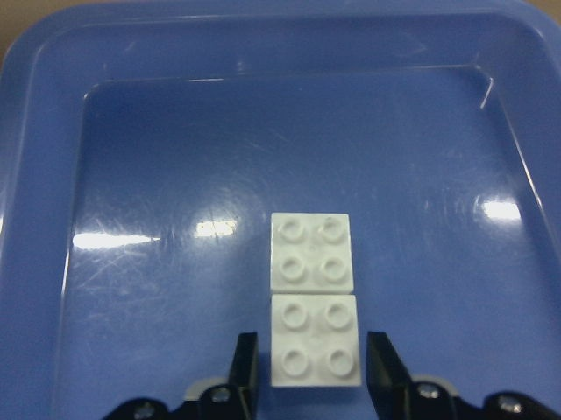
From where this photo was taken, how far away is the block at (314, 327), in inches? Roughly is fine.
About 6 in from the camera.
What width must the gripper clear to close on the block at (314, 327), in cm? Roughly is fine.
My estimate is 3 cm.
